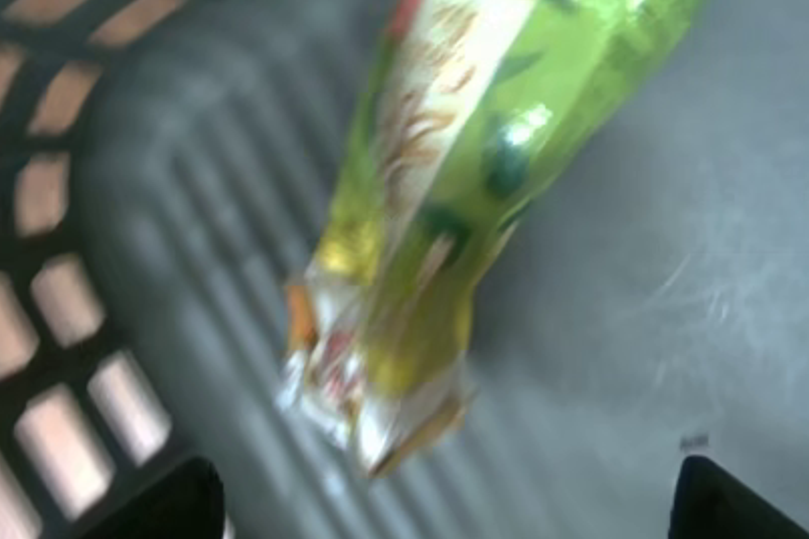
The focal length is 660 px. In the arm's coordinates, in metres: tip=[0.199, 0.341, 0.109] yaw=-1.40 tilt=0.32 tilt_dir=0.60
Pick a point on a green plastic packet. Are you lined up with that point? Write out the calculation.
Green plastic packet: pixel (453, 161)
Spot straight below the gripper: (474, 335)
Offset right in the image ≈ 0.000 m
Offset up in the image ≈ 0.048 m
Image right, in the arm's axes = (cos(yaw), sin(yaw)) = (cos(-1.40), sin(-1.40)) = (0.170, -0.985)
Image up, in the arm's axes = (-sin(yaw), cos(yaw)) = (0.985, 0.170)
Move = offset right × image right + offset up × image up = 0.000 × (0.170, -0.985) + 0.048 × (0.985, 0.170) = (0.047, 0.008) m
Goal = tip + move = (0.199, 0.341) + (0.047, 0.008) = (0.246, 0.349) m
Length of the move = √(0.047² + 0.008²) = 0.048 m
Lined up (within 0.02 m)? 0.048 ≥ 0.02, so no
